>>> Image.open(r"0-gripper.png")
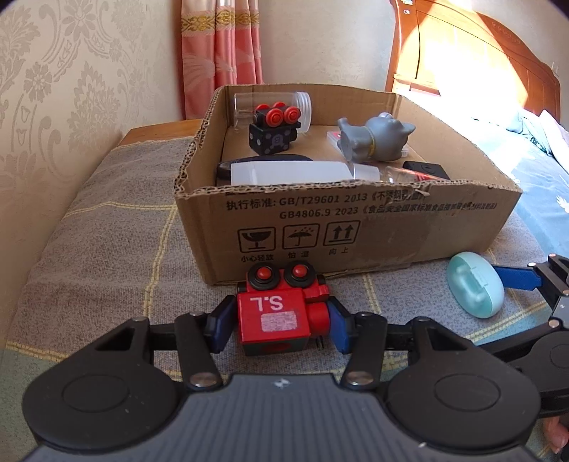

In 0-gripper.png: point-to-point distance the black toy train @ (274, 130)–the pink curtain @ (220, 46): 596 mm.
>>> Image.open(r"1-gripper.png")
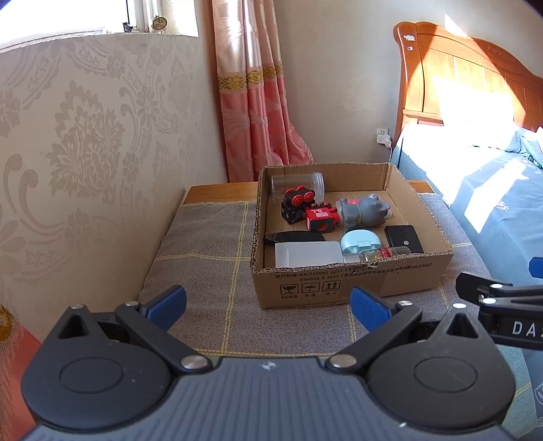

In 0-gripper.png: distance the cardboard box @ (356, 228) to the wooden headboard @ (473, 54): 1638 mm.
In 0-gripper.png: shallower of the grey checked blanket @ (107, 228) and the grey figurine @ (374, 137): The grey checked blanket.
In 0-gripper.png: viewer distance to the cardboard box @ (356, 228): 148 mm.
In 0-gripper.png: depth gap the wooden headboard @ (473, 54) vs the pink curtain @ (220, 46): 294 mm.
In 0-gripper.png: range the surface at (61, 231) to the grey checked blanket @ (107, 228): 63 mm.
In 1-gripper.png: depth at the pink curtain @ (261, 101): 819 mm.
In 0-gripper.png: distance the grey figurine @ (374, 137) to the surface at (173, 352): 244 mm.
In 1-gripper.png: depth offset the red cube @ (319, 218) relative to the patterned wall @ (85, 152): 139 mm.
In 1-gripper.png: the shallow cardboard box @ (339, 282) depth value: 274 mm.
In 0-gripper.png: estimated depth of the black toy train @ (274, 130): 253 mm.
